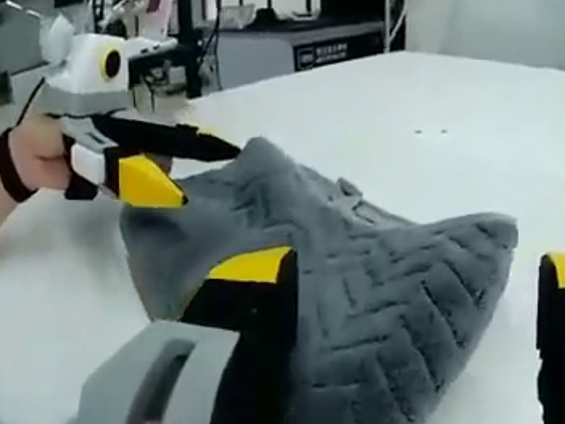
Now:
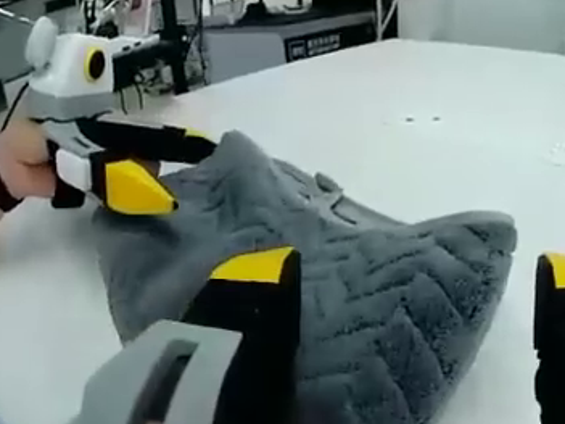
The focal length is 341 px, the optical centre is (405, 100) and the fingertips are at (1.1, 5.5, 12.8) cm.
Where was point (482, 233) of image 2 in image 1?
[489, 230]
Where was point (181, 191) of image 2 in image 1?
[207, 190]
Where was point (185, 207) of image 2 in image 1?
[212, 204]
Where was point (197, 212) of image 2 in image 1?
[226, 209]
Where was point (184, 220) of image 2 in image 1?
[213, 216]
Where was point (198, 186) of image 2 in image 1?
[226, 186]
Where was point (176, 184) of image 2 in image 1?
[201, 183]
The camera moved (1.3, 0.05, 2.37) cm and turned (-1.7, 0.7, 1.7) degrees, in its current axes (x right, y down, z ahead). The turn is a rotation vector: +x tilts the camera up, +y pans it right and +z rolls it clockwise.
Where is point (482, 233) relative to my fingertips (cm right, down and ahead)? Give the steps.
Same point in image 1: (489, 230)
Lens distortion: too large to triangulate
Depth ~ 15.9 cm
Right of the camera ~ 3.9 cm
Down from the camera ~ 6.7 cm
From the fingertips = (right, down, depth) - fingertips = (3.9, 6.7, 15.9) - (1.1, 5.5, 12.8) = (2.8, 1.2, 3.1) cm
Between the fingers? no
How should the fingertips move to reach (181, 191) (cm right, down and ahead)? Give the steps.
Same point in image 1: (207, 190)
Lens distortion: too large to triangulate
Depth ~ 19.9 cm
Right of the camera ~ -16.1 cm
Down from the camera ~ 6.5 cm
From the fingertips = (right, down, depth) - fingertips = (-16.1, 6.5, 19.9) - (1.1, 5.5, 12.8) = (-17.2, 1.0, 7.1) cm
Between the fingers? no
